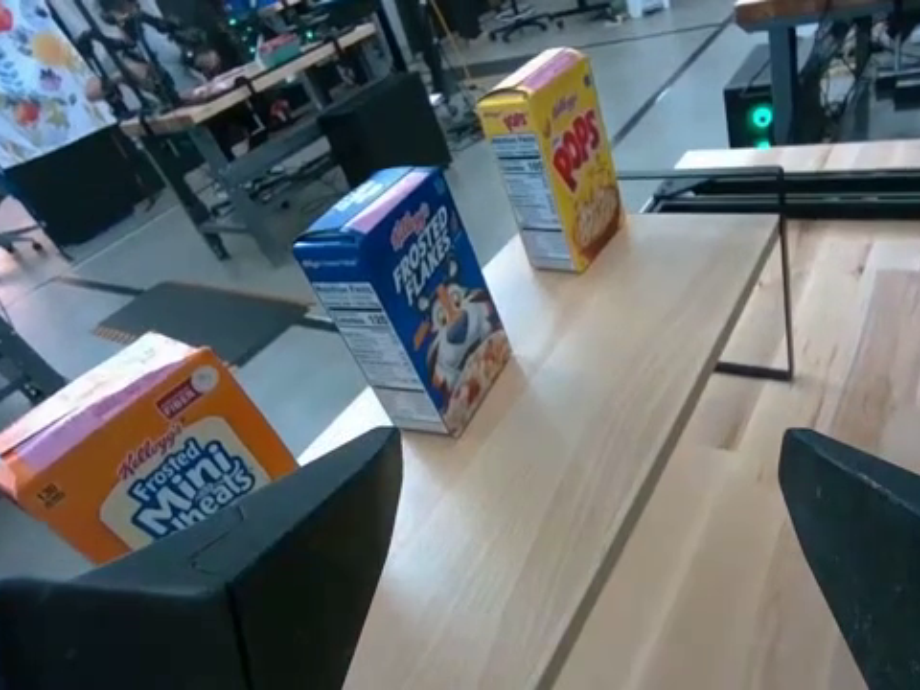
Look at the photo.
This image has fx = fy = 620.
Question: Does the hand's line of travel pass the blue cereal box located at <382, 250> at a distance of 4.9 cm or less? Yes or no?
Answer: no

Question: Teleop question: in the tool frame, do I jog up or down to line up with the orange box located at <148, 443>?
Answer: down

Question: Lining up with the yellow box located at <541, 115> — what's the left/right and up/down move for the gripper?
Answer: left 1.2 cm / up 6.0 cm

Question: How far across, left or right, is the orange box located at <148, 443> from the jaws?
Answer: left 14.5 cm

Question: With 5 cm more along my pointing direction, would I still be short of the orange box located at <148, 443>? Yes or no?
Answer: yes

